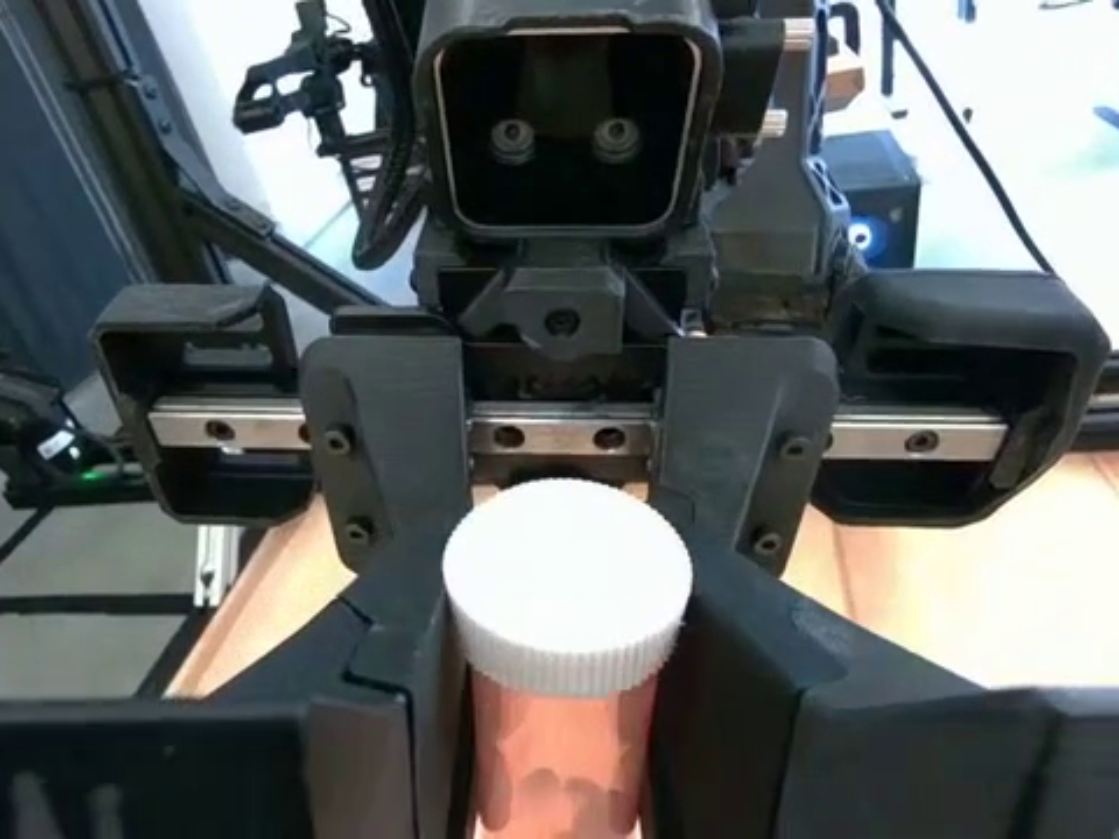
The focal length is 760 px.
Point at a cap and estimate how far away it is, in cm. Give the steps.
Location: (565, 581)
Opposite edges: (446, 588), (688, 588)
Span in the image = 688 - 446 = 242 px
Physical span ~ 2.5 cm
Depth = focal length * physical span / span in the image = 760 * 2.5 / 242 = 7.9 cm
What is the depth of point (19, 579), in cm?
214.0
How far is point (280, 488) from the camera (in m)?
0.18
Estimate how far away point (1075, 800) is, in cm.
3.5
